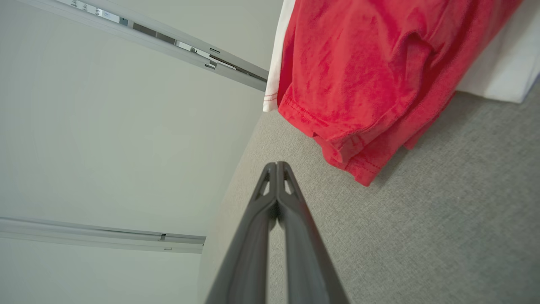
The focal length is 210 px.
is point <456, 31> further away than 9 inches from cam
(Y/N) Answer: N
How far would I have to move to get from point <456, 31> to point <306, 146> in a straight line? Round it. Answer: 7 inches
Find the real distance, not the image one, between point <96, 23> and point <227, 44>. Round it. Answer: 15 inches
